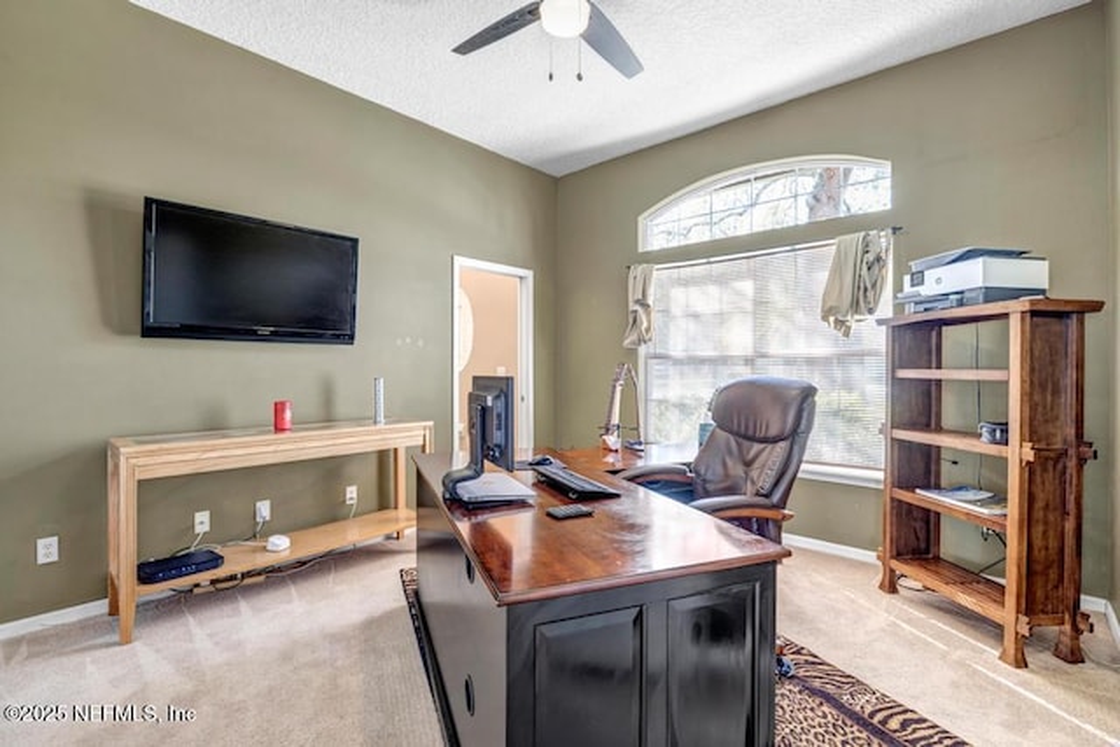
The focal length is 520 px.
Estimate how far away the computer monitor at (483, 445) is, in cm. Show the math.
Edges: (487, 375), (452, 499)
Actual span across the line of sight ≈ 42.2 cm
Span in the image = √((487 - 452)² + (499 - 375)²) = 129 px
Depth = focal length · actual span / span in the image = 520 · 42.2 / 129 = 170.1 cm
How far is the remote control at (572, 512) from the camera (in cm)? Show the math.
Edges: (546, 515), (592, 509)
Actual span across the line of sight ≈ 14.1 cm
Span in the image = √((592 - 546)² + (515 - 509)²) = 46 px
Depth = focal length · actual span / span in the image = 520 · 14.1 / 46 = 159.4 cm
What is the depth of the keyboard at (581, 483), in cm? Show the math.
Edges: (533, 465), (607, 499)
Actual span across the line of sight ≈ 29.9 cm
Span in the image = √((607 - 533)² + (499 - 465)²) = 81 px
Depth = focal length · actual span / span in the image = 520 · 29.9 / 81 = 192.0 cm
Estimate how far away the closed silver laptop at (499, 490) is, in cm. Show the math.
Edges: (452, 497), (534, 491)
Actual span across the line of sight ≈ 27.7 cm
Span in the image = √((534 - 452)² + (497 - 491)²) = 82 px
Depth = focal length · actual span / span in the image = 520 · 27.7 / 82 = 175.7 cm
